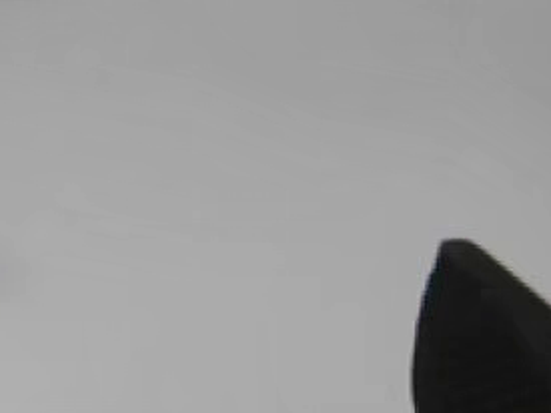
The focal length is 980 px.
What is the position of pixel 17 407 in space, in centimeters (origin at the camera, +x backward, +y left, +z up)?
(-34.0, 8.9, -6.9)

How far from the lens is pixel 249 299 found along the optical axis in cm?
36.7

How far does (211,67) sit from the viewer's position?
1.396ft

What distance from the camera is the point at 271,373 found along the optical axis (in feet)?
1.156

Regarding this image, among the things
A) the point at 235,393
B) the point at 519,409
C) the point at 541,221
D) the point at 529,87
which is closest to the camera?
the point at 519,409

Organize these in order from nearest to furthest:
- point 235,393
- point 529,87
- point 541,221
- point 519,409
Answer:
point 519,409, point 235,393, point 541,221, point 529,87

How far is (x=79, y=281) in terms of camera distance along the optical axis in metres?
0.366

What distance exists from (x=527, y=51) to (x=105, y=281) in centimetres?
21.2

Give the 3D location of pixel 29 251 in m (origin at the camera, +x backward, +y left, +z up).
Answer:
(-0.372, 0.094, -0.017)

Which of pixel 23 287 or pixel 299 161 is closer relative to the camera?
pixel 23 287

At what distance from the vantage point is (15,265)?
0.368 metres

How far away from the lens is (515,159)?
16.07 inches

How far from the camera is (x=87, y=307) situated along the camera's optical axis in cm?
36.1

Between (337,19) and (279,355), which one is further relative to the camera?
(337,19)

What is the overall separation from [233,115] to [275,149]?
0.080 feet

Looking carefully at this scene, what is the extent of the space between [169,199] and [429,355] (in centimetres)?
27.5

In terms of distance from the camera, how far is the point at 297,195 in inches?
15.45

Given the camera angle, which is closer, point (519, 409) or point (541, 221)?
point (519, 409)

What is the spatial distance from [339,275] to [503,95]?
115 millimetres

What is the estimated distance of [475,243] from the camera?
38.6 centimetres

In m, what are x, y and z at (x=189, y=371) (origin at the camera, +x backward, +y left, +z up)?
(-0.351, 0.031, -0.058)

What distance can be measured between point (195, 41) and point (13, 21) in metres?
0.084

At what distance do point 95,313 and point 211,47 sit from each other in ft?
0.448
